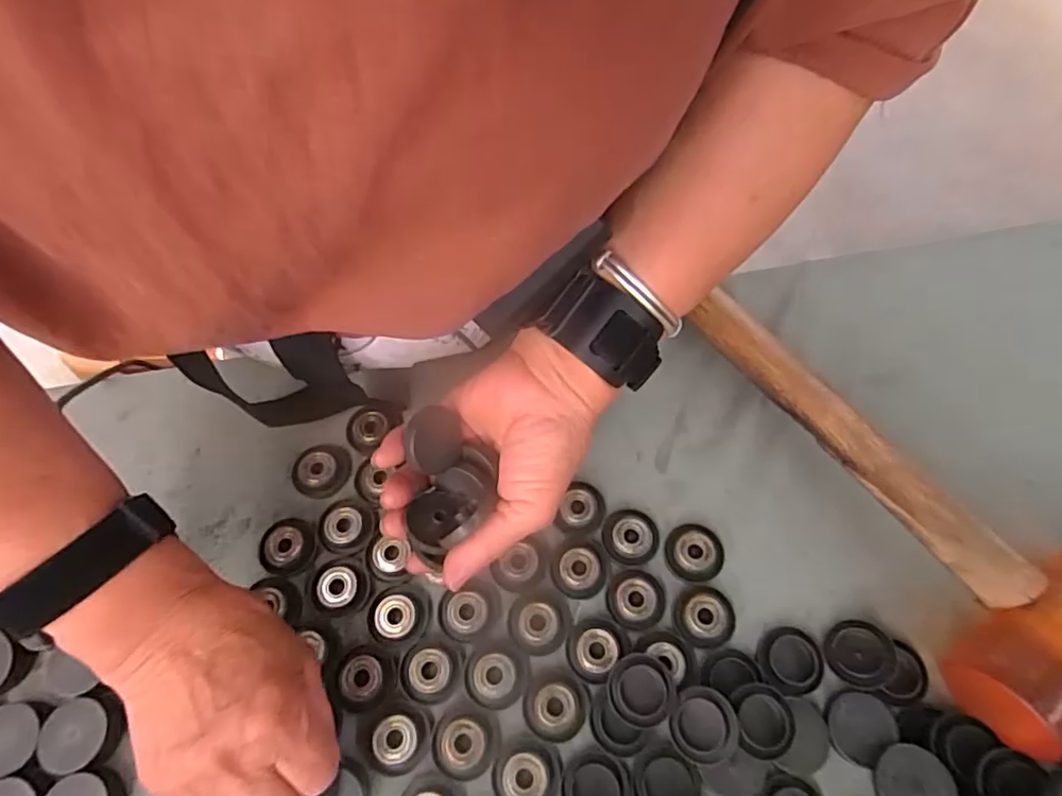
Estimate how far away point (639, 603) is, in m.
0.320
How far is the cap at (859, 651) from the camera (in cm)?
30.6
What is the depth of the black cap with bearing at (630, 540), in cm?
34.0
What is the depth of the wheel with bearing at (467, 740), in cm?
29.6
